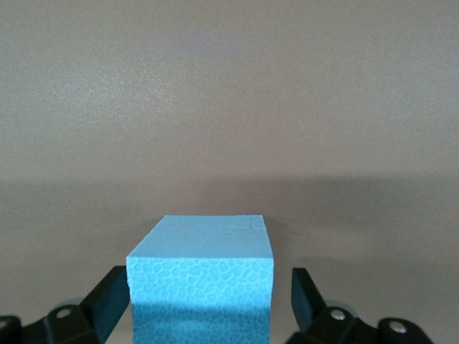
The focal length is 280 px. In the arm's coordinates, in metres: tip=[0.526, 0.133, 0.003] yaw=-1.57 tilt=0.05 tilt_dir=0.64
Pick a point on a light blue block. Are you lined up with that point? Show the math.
Light blue block: pixel (201, 271)
Going straight down, the gripper lands at: (213, 274)
Offset right in the picture: about 0.000 m
Offset up in the picture: about 0.023 m
Picture right, in the arm's axes = (cos(yaw), sin(yaw)) = (cos(-1.57), sin(-1.57)) = (0.001, -1.000)
Picture up, in the arm's axes = (-sin(yaw), cos(yaw)) = (1.000, 0.001)
Move = offset right * picture right + offset up * picture up = 0.000 * (0.001, -1.000) + 0.023 * (1.000, 0.001) = (0.023, 0.000) m
Target = tip + move = (0.526, 0.133) + (0.023, 0.000) = (0.549, 0.133) m
Distance to move = sqrt(0.023^2 + 0.000^2) = 0.023 m
Lined up (within 0.02 m)? 0.023 >= 0.02, so no
